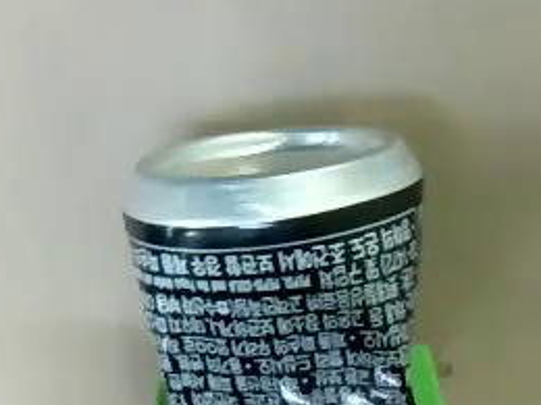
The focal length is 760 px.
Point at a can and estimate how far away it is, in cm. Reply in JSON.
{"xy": [275, 241], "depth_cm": 11.0}
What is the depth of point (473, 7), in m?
0.136
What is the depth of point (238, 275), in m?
0.112
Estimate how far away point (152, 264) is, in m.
0.115
